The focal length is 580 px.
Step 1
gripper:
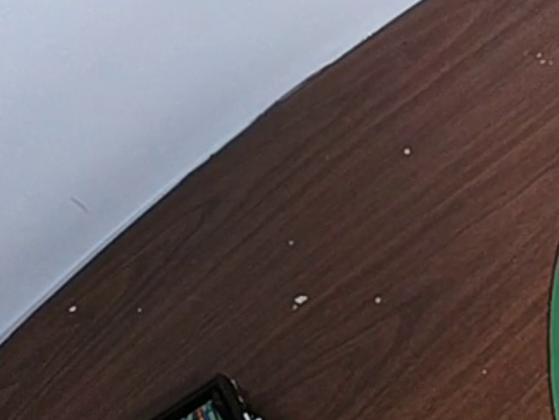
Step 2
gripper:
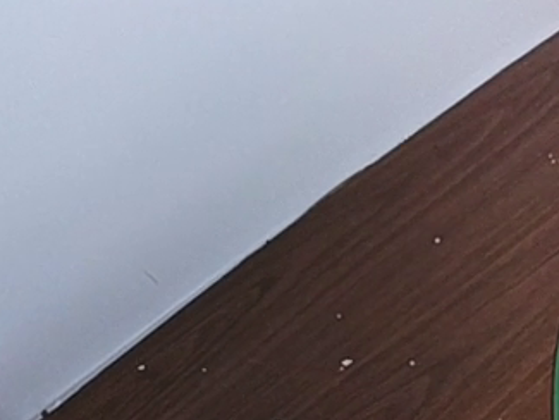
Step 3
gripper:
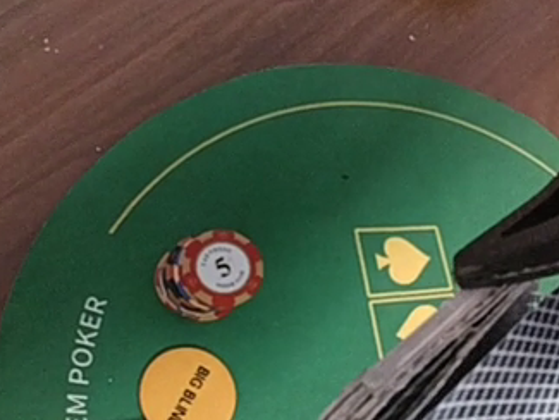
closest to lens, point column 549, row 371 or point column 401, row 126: point column 549, row 371
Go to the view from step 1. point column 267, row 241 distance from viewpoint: 17.1in
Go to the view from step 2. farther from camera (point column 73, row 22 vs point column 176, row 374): point column 176, row 374
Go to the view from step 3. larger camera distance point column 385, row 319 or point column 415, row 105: point column 415, row 105
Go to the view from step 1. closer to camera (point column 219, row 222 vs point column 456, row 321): point column 456, row 321
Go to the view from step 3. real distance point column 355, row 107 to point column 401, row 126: 1.4in
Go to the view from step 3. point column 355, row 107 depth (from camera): 15.3in
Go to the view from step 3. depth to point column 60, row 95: 13.9in
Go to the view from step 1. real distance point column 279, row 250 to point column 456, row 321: 5.6in
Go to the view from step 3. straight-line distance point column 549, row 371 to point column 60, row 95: 12.9in
